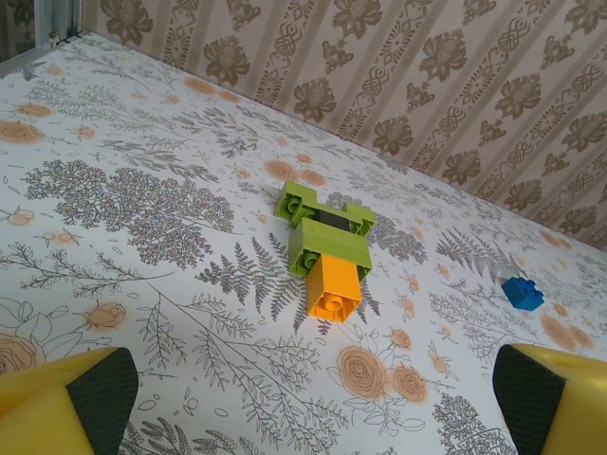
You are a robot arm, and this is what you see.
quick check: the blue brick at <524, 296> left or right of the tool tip Looks like right.
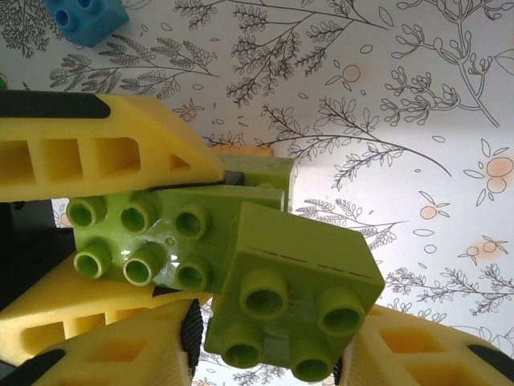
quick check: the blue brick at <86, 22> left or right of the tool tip Looks like left.
